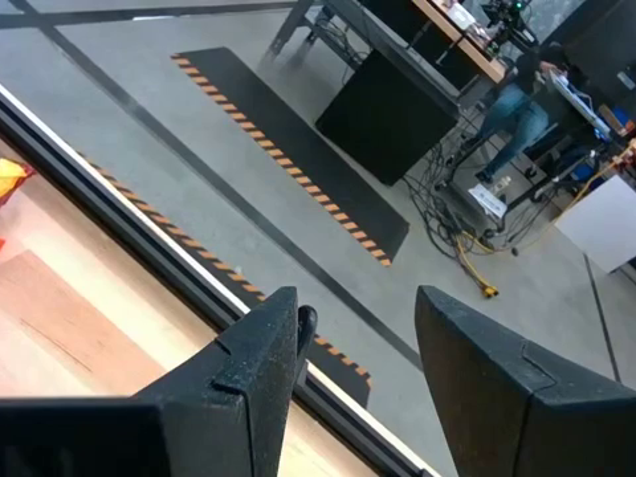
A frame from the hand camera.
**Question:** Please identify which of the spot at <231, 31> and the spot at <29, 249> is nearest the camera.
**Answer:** The spot at <29, 249>

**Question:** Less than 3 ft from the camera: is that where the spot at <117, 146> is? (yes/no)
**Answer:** No

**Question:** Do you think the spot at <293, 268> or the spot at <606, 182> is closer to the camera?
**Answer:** The spot at <293, 268>

